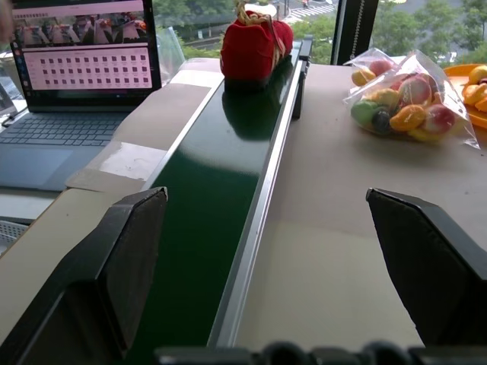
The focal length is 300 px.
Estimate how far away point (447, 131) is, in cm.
33.9
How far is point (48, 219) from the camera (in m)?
0.293
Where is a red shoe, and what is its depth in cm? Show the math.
Pixel: (257, 41)
Opposite edges: (237, 89), (269, 16)
Apparent size = sqrt((269 - 237)^2 + (89 - 16)^2) = 80 px
Actual size: about 8.5 cm
Distance from the camera = focal length * actual size / apparent size = 300 * 8.5 / 80 = 31.9 cm
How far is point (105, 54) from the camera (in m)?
0.600
